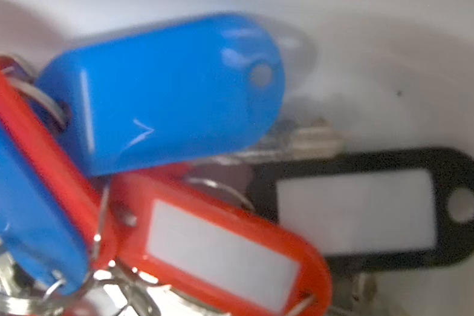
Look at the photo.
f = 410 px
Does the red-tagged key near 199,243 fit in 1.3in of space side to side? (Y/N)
Y.

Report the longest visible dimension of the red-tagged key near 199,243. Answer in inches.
1.9in.

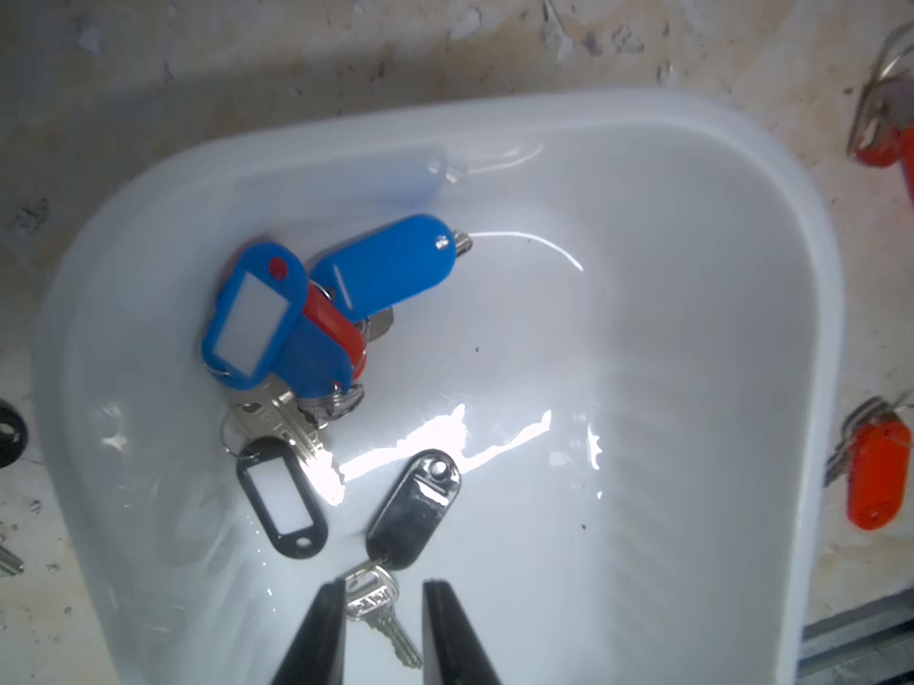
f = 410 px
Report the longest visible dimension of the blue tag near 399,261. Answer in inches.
1.6in.

